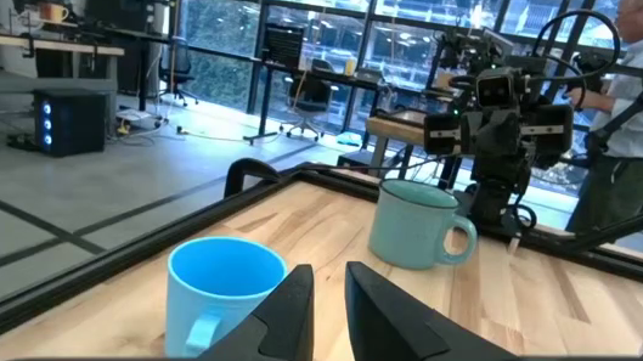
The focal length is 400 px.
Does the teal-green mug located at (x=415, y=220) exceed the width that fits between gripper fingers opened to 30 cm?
no

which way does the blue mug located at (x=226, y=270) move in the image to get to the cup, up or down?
up

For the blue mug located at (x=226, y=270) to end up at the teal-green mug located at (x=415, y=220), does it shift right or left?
right

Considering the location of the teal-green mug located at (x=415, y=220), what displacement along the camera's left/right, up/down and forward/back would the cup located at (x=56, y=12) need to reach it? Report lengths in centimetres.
198.5 cm right, 156.3 cm down and 252.7 cm back

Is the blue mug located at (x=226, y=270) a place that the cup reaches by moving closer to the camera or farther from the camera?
closer

